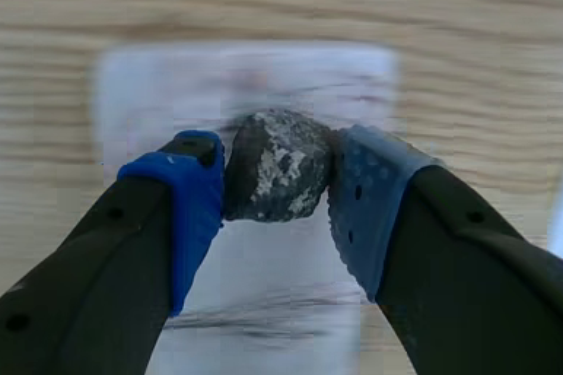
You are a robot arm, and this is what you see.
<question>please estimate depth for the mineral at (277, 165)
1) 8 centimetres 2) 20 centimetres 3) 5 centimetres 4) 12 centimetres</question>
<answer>4</answer>
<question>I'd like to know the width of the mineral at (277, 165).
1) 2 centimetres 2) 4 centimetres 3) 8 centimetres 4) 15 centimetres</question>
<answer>1</answer>
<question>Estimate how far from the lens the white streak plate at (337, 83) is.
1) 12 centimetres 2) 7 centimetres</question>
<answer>1</answer>
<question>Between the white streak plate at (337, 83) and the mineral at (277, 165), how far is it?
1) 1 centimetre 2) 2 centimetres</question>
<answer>2</answer>
